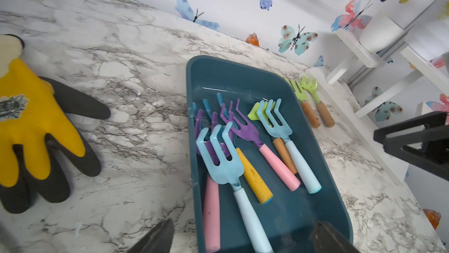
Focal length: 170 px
Relative to my fingers, the pink handle at (281, 168) is on my right.
Measured from the camera, the pink handle at (281, 168) is 12.9 inches away.
In the photo, the dark teal storage box at (289, 215) is found to the right of the gripper.
